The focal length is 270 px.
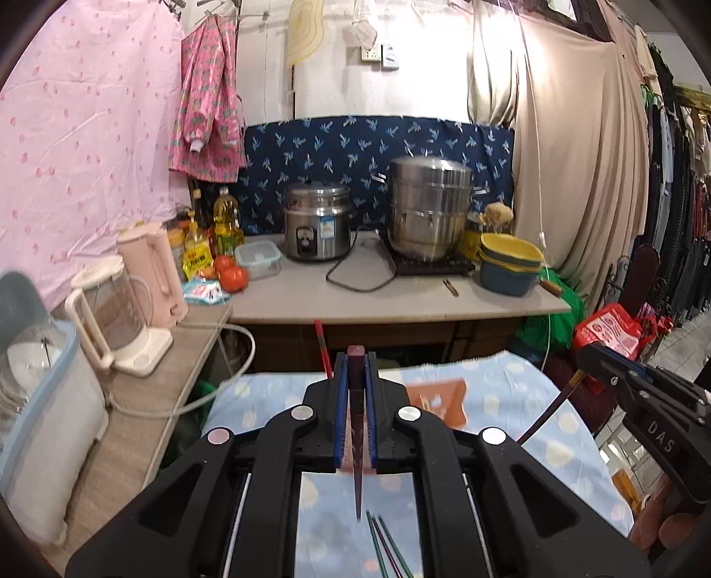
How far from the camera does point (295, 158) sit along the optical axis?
3.331ft

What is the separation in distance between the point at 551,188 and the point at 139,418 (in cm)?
151.2

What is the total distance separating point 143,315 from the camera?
0.485 m

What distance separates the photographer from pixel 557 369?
33.21 inches

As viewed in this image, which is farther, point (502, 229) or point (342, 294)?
point (502, 229)

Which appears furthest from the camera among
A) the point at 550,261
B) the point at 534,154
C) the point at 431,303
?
the point at 550,261

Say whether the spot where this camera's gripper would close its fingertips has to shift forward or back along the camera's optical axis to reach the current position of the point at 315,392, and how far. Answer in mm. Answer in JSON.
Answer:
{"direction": "back", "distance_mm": 38}

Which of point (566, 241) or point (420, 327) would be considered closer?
point (420, 327)

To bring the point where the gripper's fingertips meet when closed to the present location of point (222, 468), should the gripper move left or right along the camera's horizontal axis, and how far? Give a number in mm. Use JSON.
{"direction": "left", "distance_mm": 32}

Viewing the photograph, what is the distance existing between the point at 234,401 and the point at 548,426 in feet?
1.984

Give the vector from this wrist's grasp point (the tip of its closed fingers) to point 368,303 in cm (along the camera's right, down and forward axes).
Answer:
(3.4, 0.4, 60.8)

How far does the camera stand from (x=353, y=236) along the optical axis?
1.194 metres

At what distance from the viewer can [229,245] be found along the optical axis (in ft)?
3.013

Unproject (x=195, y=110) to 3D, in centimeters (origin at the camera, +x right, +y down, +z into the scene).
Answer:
(-56.4, -62.6, 68.6)

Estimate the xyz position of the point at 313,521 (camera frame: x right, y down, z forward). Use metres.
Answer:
(-0.061, 0.330, 0.279)

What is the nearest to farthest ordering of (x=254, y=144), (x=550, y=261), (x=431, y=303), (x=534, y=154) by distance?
1. (x=431, y=303)
2. (x=534, y=154)
3. (x=254, y=144)
4. (x=550, y=261)

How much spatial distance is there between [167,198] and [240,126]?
0.406 metres

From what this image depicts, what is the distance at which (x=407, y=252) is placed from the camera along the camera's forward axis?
2.888 feet

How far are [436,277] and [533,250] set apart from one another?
1.166ft

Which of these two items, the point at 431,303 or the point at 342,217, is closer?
the point at 431,303

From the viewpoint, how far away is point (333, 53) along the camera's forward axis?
0.874 meters

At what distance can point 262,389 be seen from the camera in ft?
1.590

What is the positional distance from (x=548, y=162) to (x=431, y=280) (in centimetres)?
75.6

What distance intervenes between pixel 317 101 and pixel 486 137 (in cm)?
75.0

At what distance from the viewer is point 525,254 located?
0.797 m

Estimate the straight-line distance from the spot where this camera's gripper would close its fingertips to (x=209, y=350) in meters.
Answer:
0.516

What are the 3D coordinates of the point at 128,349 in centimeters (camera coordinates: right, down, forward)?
(-47.4, 12.6, 41.3)
